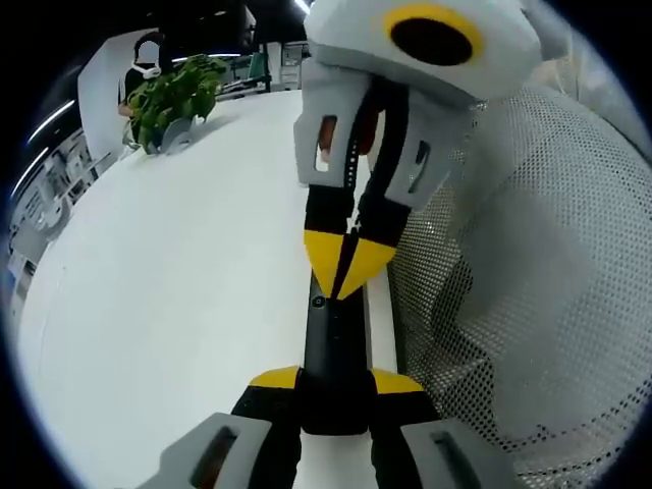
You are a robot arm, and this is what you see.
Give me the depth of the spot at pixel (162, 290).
156 mm
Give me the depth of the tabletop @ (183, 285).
161 mm
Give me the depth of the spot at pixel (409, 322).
166 mm
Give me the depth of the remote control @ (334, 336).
131 mm
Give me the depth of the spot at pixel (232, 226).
210 mm
